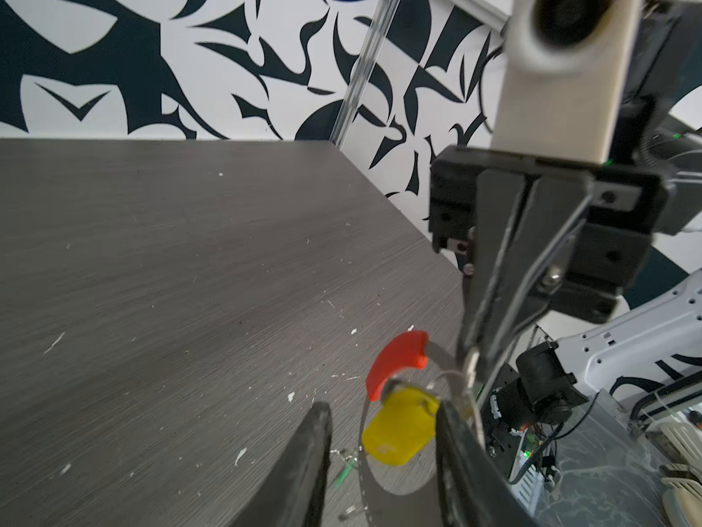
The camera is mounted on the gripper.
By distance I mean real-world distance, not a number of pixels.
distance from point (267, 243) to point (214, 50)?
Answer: 37.1 cm
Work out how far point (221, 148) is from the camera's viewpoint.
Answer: 66.1 cm
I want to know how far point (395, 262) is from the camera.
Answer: 64.4 cm
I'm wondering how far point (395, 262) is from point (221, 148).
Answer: 44.5 cm
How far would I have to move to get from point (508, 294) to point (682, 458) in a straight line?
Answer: 84.7 cm
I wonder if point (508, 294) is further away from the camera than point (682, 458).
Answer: No
